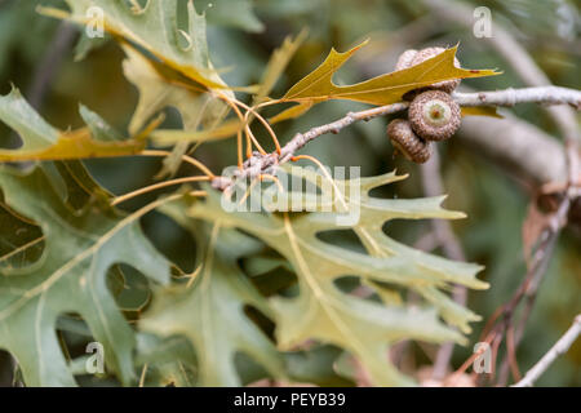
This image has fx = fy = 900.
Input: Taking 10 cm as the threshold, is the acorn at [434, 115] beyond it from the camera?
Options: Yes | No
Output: Yes
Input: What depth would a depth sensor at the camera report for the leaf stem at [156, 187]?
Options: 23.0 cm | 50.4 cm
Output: 23.0 cm
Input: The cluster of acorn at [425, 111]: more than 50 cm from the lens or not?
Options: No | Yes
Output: No
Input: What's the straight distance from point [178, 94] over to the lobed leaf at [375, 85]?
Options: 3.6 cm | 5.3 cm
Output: 5.3 cm
